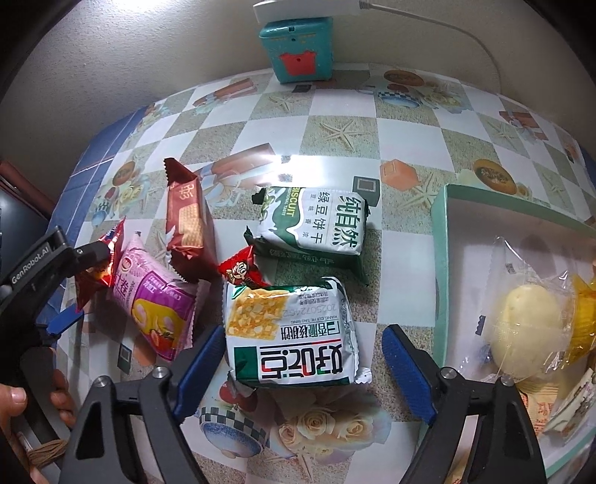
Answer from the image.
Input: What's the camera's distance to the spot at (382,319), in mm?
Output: about 123 mm
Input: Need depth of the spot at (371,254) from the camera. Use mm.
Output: about 136 mm
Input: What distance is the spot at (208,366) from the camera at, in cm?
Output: about 8.5 cm
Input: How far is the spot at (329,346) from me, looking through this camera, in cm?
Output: about 10.1 cm
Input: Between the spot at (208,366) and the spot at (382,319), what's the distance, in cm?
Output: about 9.5 cm
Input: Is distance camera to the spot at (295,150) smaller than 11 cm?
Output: no
